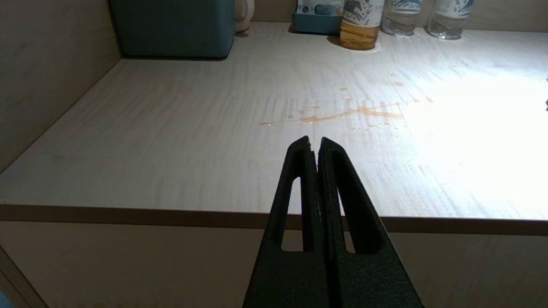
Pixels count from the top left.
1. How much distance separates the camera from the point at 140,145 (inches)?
The distance from the camera to the point at 140,145 is 13.3 inches.
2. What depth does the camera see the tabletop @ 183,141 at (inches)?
From the look of it, the tabletop @ 183,141 is 13.4 inches from the camera.
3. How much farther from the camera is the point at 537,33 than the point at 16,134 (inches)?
The depth offset of the point at 537,33 relative to the point at 16,134 is 12.6 inches.
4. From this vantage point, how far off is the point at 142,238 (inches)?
Seen from the camera, the point at 142,238 lies at a depth of 11.5 inches.
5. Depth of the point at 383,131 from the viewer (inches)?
From the look of it, the point at 383,131 is 14.0 inches from the camera.
